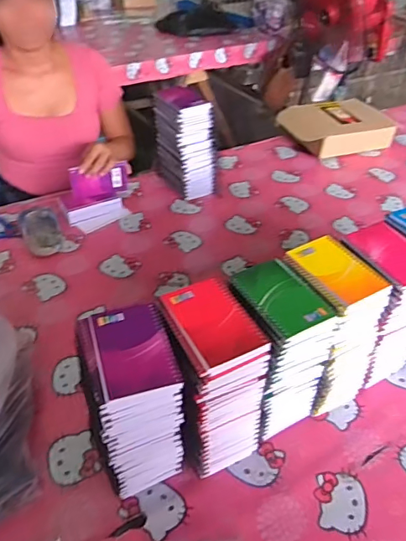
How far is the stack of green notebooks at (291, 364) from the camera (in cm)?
71.0
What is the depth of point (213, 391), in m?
0.615
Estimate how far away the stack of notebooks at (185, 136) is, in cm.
122.8
